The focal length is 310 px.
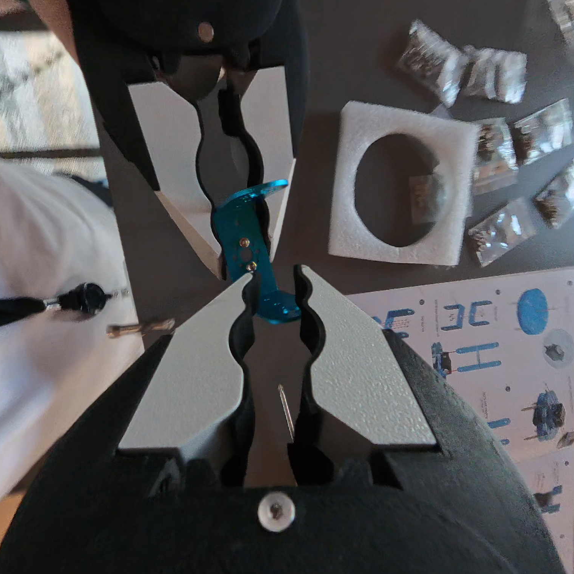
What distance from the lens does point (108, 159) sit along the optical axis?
21.9cm

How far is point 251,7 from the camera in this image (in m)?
0.12

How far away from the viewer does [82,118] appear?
120.2 cm

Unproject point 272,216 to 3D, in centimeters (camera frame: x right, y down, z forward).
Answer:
(-0.8, -3.9, 17.4)

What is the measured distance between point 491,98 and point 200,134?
283 mm

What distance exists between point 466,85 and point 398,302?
19.7 centimetres

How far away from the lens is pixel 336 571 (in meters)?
0.04

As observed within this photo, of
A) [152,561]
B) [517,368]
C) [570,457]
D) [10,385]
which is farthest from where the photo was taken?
[570,457]

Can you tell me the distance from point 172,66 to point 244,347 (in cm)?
11.6

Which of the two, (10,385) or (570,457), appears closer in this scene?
(10,385)

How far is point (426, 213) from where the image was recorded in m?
0.28

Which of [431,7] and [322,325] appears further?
[431,7]

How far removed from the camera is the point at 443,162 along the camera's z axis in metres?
0.27

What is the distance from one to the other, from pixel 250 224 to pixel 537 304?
0.31 m

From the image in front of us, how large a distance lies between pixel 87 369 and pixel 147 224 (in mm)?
163

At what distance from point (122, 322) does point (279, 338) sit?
0.19m

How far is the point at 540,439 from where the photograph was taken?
0.31 m

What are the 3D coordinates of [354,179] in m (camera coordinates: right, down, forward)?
(0.057, -0.089, 0.261)

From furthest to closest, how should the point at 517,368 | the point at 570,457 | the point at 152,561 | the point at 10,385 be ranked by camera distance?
the point at 570,457
the point at 517,368
the point at 10,385
the point at 152,561

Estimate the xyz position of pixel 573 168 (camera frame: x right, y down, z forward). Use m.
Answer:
(0.283, -0.116, 0.312)

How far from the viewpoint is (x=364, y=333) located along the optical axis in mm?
95

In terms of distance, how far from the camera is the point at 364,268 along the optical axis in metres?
0.27

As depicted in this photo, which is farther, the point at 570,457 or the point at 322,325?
the point at 570,457
